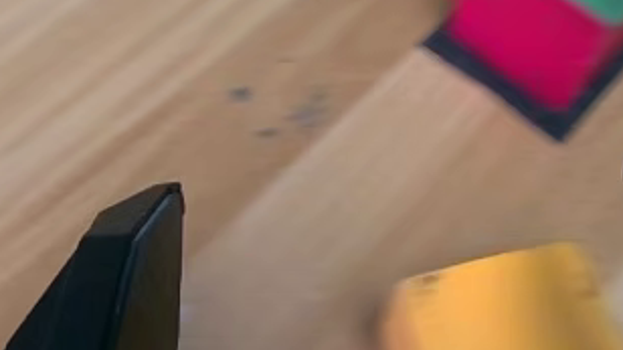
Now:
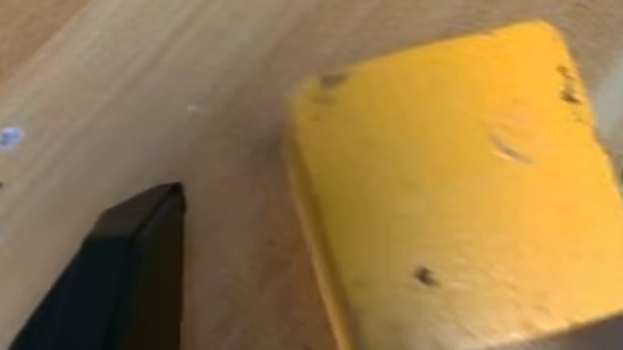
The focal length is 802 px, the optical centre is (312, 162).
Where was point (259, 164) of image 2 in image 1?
[362, 339]
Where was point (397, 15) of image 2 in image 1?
[462, 229]
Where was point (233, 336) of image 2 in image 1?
out of view
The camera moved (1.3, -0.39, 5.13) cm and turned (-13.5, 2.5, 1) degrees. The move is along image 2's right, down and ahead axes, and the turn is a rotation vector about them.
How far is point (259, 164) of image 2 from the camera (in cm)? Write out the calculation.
Same point in image 1: (362, 339)
Lens distortion: small
Corrected for the turn = (362, 339) rotated by (13.5, -2.5, -1) degrees = (327, 147)
Shift in x = 327 - 259 = 68 px
Pixels from centre = 327 - 312 = 15 px
Depth = (focal length * move right - pixels from centre * move ahead) / shift = (802 * 1.3 - 15 * 5.13) / 68 = (1042.6 - 76.95) / 68 = 965.65 / 68 = 14.2 cm
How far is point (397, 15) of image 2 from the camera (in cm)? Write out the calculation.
Same point in image 1: (462, 229)
Lens distortion: small
Corrected for the turn = (462, 229) rotated by (13.5, -2.5, -1) degrees = (427, 37)
Shift in x = 427 - 397 = 30 px
Pixels from centre = 427 - 312 = 115 px
Depth = (focal length * move right - pixels from centre * move ahead) / shift = (802 * 1.3 - 115 * 5.13) / 30 = (1042.6 - 589.95) / 30 = 452.65 / 30 = 15.1 cm
